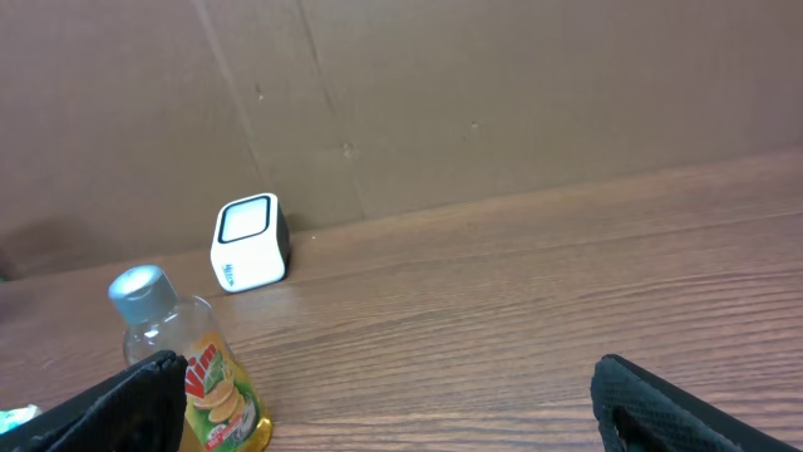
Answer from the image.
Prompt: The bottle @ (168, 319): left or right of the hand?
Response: My answer: left.

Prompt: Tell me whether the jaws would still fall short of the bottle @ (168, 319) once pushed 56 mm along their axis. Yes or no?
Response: yes

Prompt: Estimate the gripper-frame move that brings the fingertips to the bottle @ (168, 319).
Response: It's 146 mm to the left, 90 mm down and 135 mm forward.

